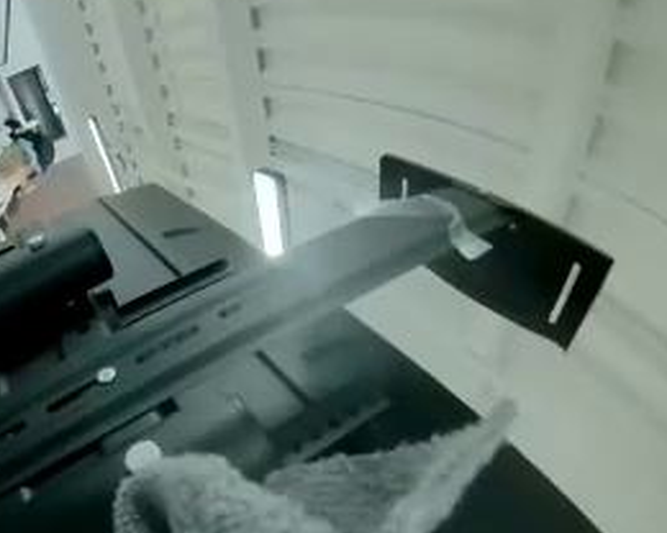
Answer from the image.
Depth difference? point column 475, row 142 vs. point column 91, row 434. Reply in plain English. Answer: From the camera, point column 475, row 142 is more distant than point column 91, row 434 by 1.40 m.
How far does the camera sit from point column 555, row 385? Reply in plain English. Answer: Point column 555, row 385 sits 1.55 m from the camera.
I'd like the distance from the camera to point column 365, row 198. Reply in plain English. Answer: Point column 365, row 198 appears at a camera distance of 2.13 m.
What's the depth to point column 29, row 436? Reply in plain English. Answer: Point column 29, row 436 sits 0.15 m from the camera.
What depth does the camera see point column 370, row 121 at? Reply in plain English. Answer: The camera sees point column 370, row 121 at a depth of 1.91 m.
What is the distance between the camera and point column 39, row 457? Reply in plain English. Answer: Relative to the camera, point column 39, row 457 sits at a depth of 0.14 m.
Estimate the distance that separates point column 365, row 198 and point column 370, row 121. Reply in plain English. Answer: Measured in 3D, the distance from point column 365, row 198 to point column 370, row 121 is 0.39 m.
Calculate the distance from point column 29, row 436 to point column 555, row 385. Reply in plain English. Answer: The 3D distance between point column 29, row 436 and point column 555, row 385 comes to 1.82 m.
